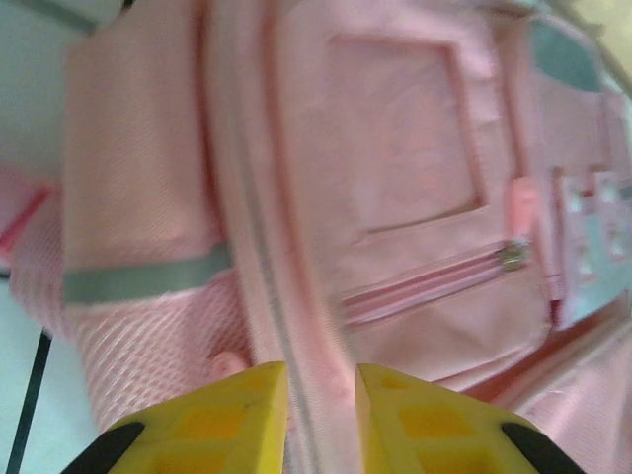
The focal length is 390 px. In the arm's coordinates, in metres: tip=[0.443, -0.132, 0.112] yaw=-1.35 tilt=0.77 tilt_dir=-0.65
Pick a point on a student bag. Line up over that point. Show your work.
Student bag: pixel (395, 148)
Going straight down, the gripper lands at: (228, 337)
Error right in the picture ~ 0.060 m
Error up in the picture ~ 0.071 m
Picture right, in the arm's axes = (cos(yaw), sin(yaw)) = (cos(-1.35), sin(-1.35)) = (0.219, -0.976)
Picture up, in the arm's axes = (-sin(yaw), cos(yaw)) = (0.976, 0.219)
Move = error right * picture right + error up * picture up = 0.060 * (0.219, -0.976) + 0.071 * (0.976, 0.219) = (0.082, -0.043) m
Target = tip + move = (0.443, -0.132) + (0.082, -0.043) = (0.525, -0.175) m
Distance to move = sqrt(0.082**2 + (-0.043)**2) = 0.093 m
Lined up before moving (within 0.02 m)? 0.093 >= 0.02, so no
